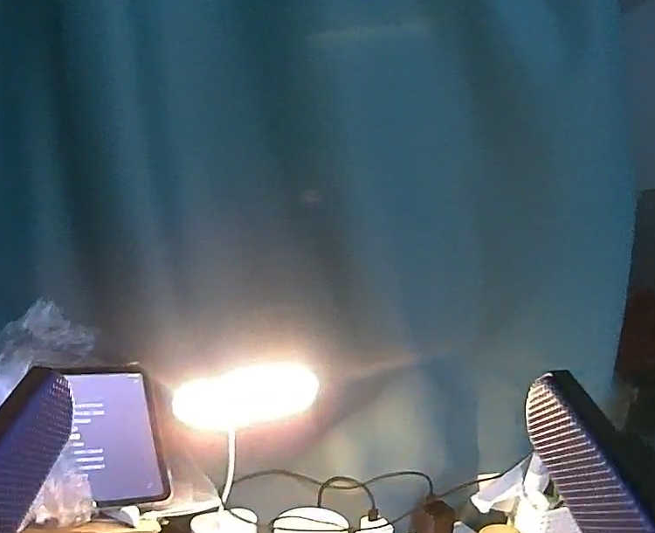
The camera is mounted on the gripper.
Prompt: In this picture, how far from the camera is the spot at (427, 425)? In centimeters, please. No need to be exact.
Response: I'd estimate 66 centimeters.

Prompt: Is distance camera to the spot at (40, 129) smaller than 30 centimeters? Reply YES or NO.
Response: NO

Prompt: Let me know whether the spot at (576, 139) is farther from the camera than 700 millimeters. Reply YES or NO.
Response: NO

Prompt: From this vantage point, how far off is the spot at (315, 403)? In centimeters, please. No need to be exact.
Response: Around 65 centimeters.

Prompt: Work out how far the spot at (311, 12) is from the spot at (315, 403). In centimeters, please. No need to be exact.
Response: Looks like 46 centimeters.

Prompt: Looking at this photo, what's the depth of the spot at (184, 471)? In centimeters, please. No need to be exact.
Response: It's 61 centimeters away.

